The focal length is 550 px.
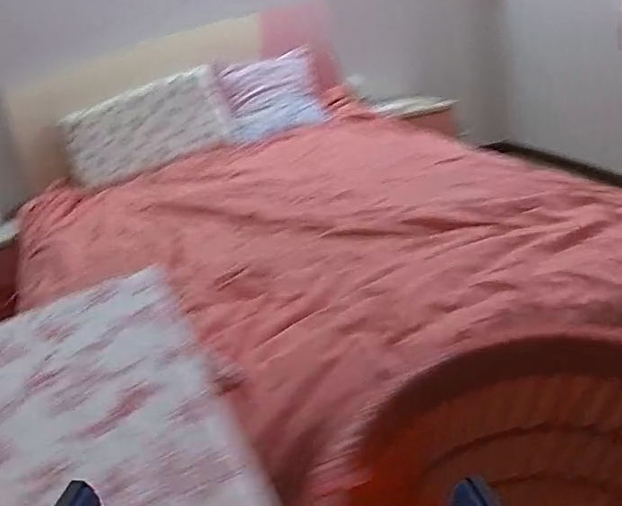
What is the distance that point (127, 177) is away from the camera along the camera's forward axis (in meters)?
2.095

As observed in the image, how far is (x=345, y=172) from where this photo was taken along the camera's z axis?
165.5 cm

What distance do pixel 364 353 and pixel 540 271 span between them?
35.6 centimetres

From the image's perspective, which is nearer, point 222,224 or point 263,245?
point 263,245

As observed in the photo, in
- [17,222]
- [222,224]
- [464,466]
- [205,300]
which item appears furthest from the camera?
[17,222]

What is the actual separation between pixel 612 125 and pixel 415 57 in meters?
1.097

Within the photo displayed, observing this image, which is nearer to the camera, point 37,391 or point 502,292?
point 37,391

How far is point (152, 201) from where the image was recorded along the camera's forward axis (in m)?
1.784

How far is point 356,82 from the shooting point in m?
2.752

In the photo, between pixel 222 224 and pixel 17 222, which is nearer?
pixel 222 224

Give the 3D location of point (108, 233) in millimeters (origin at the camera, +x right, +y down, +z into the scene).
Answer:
(-597, -71, 1570)

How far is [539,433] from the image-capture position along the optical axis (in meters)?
0.359

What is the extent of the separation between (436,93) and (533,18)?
0.728m

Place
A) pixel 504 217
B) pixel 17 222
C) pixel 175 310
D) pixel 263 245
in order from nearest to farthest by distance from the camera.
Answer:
pixel 175 310
pixel 504 217
pixel 263 245
pixel 17 222

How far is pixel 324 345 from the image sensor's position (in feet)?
2.604

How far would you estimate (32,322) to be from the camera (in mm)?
486

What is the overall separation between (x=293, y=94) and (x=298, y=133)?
0.277 meters

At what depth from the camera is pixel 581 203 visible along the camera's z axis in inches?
45.07

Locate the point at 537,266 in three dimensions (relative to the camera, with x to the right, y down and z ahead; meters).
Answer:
(0.393, 0.013, 0.904)

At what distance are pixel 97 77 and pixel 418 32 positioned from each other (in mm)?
1680

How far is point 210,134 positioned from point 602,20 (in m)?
1.956

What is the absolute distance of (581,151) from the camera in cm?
270.7

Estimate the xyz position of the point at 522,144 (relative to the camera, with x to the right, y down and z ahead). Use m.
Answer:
(1.261, -0.684, 3.118)
